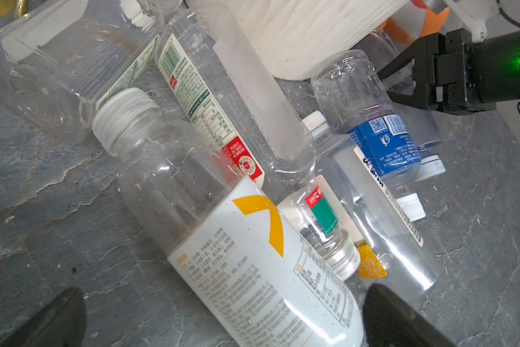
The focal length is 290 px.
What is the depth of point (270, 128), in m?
0.197
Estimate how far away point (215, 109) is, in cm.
19.5
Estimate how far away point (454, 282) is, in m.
0.307
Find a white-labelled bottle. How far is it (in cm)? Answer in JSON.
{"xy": [271, 290], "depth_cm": 14.3}
